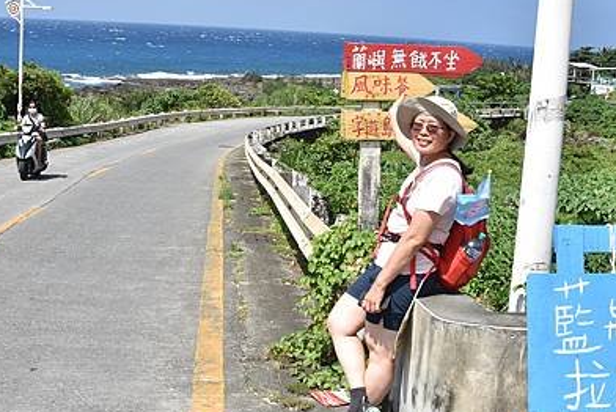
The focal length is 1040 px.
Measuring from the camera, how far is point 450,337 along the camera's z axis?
14.5ft

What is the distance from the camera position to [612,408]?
165 inches

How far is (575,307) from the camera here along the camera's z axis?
4.21 metres

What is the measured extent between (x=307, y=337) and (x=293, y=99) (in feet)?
198

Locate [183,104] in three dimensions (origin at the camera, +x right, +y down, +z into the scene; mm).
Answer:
(-6931, -5617, 57943)

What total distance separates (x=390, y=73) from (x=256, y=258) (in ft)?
12.4

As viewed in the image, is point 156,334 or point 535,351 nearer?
point 535,351

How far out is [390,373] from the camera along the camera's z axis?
5.14m

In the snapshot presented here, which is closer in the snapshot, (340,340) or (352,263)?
(340,340)

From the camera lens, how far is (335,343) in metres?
5.26

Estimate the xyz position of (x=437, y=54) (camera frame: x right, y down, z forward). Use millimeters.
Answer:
(905, -1058, 7375)

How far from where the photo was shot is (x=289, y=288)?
9182 millimetres

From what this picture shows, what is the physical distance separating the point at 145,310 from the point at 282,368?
1902 mm

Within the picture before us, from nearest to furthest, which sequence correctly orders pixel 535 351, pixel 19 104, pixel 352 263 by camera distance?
pixel 535 351 → pixel 352 263 → pixel 19 104

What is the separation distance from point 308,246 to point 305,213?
3.00ft

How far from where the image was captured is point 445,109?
492 centimetres

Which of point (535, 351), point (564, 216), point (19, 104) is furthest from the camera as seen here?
point (19, 104)

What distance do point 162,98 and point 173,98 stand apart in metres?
0.61

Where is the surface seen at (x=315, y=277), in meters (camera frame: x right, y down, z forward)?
(0.04, 0.45, 6.50)

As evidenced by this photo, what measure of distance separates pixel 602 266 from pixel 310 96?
5644 centimetres

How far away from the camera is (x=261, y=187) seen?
17.7m

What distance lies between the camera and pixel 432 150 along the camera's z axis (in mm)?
5012
